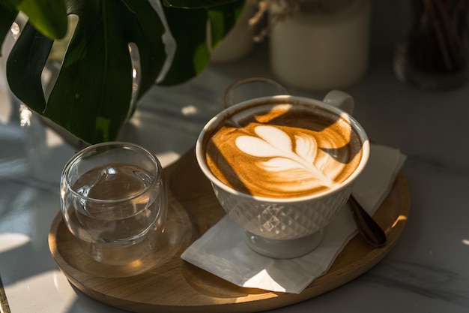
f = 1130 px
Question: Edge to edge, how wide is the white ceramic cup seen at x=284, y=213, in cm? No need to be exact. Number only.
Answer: 10

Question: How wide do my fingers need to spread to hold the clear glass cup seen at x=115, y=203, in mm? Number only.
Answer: 66

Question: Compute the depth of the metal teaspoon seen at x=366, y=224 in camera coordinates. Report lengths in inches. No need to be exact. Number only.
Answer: 28

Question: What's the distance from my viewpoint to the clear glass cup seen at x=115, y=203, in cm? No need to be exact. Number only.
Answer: 68

